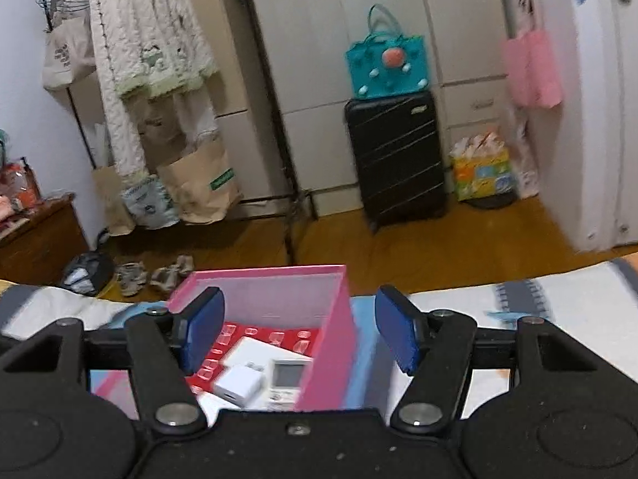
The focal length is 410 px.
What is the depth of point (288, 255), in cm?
156.1
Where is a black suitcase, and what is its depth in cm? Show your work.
Location: (395, 134)
Edge pixels: (356, 167), (441, 149)
Apparent size = √((441 - 356)² + (167 - 149)²) = 87 px
Actual size ≈ 34.3 cm
Distance from the camera = focal length × actual size / apparent size = 410 × 34.3 / 87 = 161.6 cm
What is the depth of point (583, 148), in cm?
105.3
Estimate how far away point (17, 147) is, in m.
1.44
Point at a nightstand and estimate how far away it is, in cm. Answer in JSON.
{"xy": [33, 251], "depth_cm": 113.9}
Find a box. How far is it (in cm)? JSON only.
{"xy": [303, 296], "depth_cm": 49.2}
